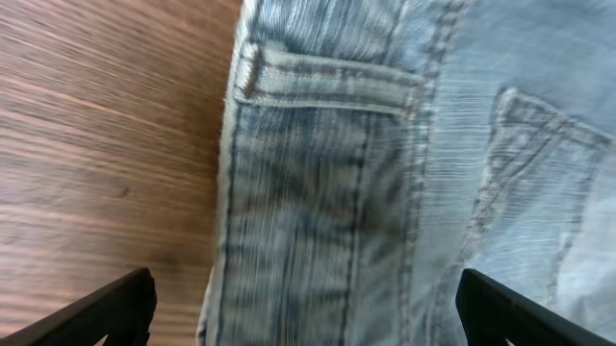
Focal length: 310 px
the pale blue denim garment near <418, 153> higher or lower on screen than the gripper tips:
higher
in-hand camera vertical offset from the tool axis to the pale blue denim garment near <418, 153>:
2 cm up
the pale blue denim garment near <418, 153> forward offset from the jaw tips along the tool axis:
6 cm
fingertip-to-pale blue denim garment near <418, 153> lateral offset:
5 cm to the right
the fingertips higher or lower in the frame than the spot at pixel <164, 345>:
higher
